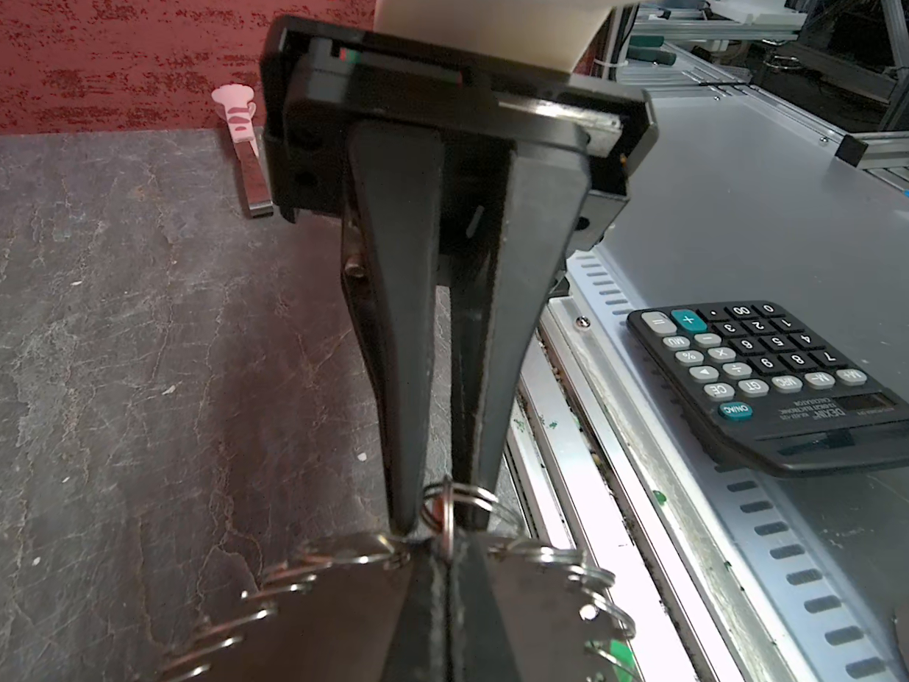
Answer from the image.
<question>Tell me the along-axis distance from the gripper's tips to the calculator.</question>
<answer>~147 mm</answer>
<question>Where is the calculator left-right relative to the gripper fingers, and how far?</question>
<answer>187 mm to the right</answer>
